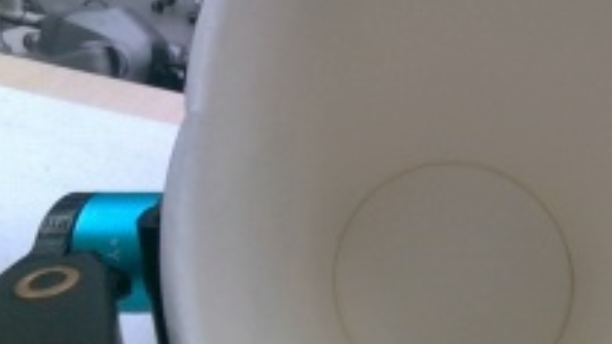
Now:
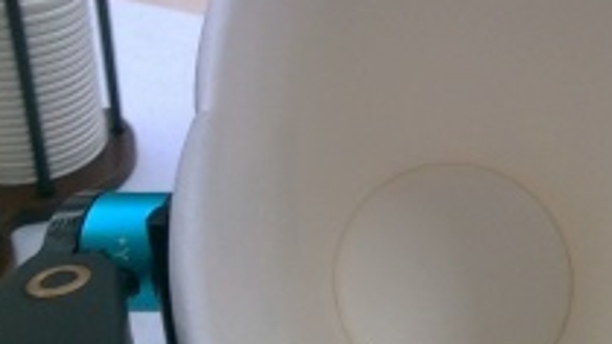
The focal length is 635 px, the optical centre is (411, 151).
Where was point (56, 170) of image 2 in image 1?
out of view
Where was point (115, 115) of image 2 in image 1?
out of view
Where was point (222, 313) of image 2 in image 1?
on the gripper
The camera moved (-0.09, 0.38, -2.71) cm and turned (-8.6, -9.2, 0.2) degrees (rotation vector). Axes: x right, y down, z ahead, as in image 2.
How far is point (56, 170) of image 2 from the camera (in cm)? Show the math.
Same point in image 1: out of view, so can't triangulate
Estimated depth ≈ 32.4 cm
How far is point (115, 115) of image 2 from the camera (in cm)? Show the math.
Same point in image 1: out of view, so can't triangulate
Estimated depth ≈ 36.4 cm
